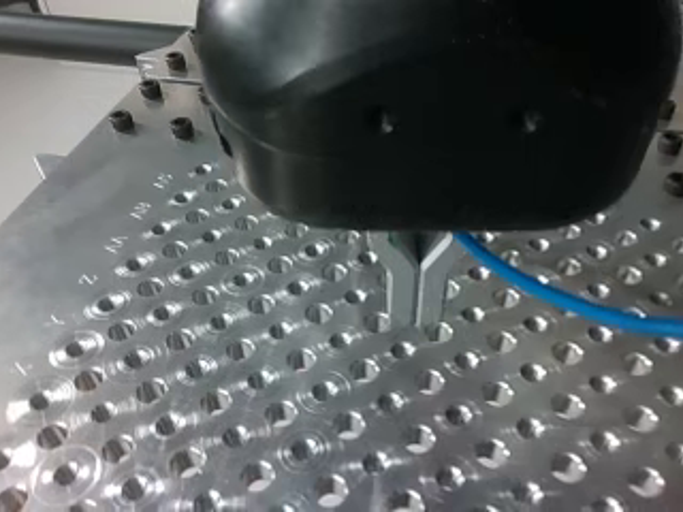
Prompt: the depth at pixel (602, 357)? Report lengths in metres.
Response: Maybe 0.199 m.

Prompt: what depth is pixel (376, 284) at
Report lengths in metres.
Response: Pixel (376, 284) sits about 0.226 m away.

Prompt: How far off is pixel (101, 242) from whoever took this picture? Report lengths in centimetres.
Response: About 24.9 cm from the camera.

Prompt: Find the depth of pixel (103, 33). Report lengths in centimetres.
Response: Its depth is about 45.1 cm.

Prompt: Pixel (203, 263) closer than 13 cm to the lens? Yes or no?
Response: No.

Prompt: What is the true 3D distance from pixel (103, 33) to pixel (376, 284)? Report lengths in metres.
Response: Looks like 0.326 m.

